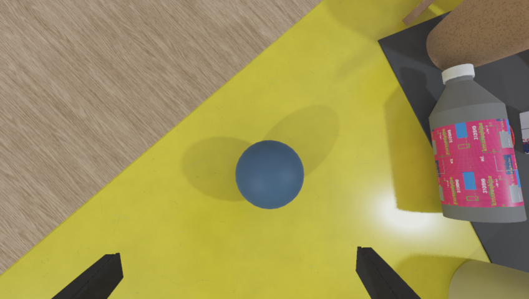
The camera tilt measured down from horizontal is 77°.
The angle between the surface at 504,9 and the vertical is 3°.
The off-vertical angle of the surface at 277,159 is 68°.
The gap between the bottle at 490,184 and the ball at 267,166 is 17.2 centimetres.
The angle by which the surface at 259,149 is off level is 50°.
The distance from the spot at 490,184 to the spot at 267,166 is 23.1 centimetres.
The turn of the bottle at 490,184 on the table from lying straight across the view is 87°.
